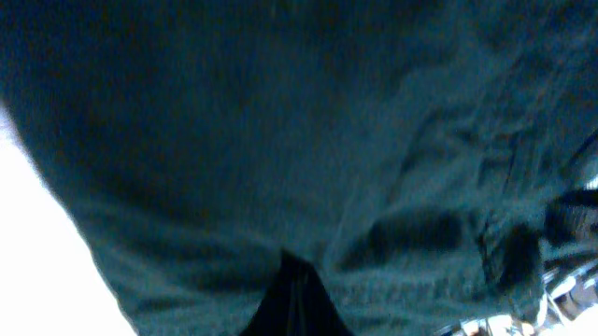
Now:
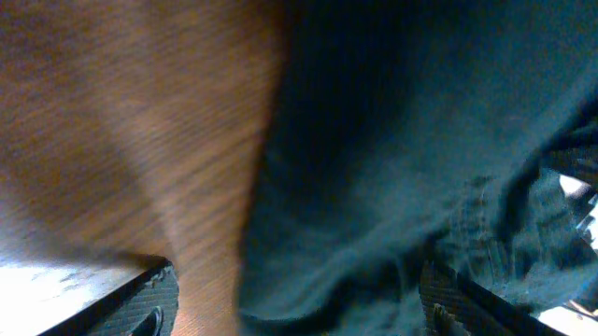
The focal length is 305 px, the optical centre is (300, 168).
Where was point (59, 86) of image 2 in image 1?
out of view
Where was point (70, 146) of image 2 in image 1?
out of view
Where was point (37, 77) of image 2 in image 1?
out of view
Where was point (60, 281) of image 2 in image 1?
out of view
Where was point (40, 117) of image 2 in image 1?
out of view
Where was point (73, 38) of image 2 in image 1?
out of view
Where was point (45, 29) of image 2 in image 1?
out of view
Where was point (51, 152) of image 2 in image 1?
out of view
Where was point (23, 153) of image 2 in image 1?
out of view
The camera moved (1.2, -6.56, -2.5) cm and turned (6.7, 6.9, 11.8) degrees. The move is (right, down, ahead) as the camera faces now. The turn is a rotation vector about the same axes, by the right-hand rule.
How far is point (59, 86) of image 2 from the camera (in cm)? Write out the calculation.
Same point in image 1: out of view, so can't triangulate
Depth ≈ 6.2 cm
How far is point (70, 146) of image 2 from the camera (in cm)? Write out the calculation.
Same point in image 1: out of view, so can't triangulate
Depth ≈ 6.7 cm
